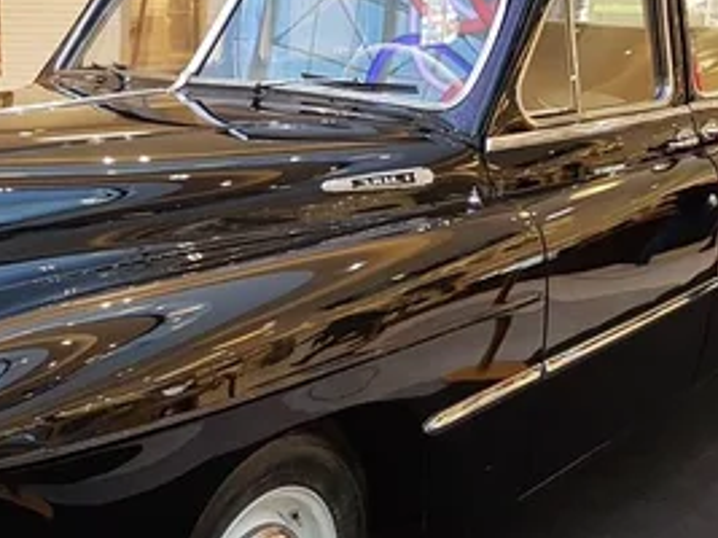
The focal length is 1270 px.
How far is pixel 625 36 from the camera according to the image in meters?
3.60

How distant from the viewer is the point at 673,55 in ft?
12.1

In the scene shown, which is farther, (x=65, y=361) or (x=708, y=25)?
(x=708, y=25)

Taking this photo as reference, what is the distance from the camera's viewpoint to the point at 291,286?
2.33m

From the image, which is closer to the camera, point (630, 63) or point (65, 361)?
point (65, 361)

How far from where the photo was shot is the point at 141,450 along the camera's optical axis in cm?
198

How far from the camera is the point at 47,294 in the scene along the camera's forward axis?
7.25 feet

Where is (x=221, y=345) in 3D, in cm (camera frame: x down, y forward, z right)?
(13, 213, -23)

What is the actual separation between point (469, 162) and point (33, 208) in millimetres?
989

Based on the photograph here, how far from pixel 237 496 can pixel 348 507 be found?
0.40 metres

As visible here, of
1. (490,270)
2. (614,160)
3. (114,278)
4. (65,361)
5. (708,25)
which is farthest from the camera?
(708,25)

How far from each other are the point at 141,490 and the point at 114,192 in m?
0.77

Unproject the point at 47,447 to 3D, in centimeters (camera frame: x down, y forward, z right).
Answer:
(27, 186, -47)

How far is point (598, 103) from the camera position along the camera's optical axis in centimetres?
337

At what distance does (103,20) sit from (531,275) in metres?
1.67

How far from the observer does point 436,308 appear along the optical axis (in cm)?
261

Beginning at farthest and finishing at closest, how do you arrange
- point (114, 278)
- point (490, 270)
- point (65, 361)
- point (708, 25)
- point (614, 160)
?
point (708, 25), point (614, 160), point (490, 270), point (114, 278), point (65, 361)

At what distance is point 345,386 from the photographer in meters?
2.39

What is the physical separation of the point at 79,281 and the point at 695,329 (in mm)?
2076

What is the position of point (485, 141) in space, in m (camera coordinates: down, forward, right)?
(-0.29, 2.95, 0.28)

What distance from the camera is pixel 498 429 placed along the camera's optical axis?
2.88 meters

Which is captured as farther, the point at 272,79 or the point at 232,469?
the point at 272,79

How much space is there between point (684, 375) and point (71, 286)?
7.01 ft
